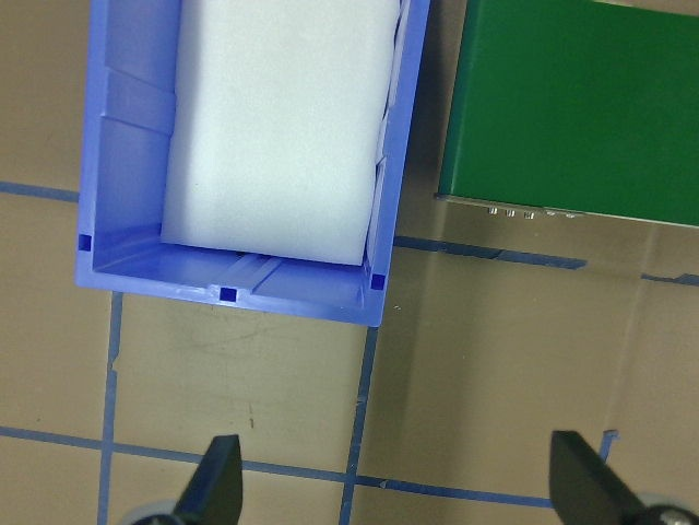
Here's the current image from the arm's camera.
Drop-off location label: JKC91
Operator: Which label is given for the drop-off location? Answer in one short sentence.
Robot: The drop-off location label is JKC91.
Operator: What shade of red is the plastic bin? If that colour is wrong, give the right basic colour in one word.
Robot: Blue
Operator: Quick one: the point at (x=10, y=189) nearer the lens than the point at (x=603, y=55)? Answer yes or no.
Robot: no
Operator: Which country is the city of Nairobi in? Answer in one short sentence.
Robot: Nairobi is in Kenya.
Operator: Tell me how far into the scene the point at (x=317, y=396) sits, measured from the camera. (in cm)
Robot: 49.0 cm
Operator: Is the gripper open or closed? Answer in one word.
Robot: Open
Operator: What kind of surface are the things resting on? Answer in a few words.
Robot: A brown surface with blue tape lines
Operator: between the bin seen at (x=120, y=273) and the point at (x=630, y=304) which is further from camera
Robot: the point at (x=630, y=304)
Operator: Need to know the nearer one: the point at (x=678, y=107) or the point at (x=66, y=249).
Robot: the point at (x=678, y=107)
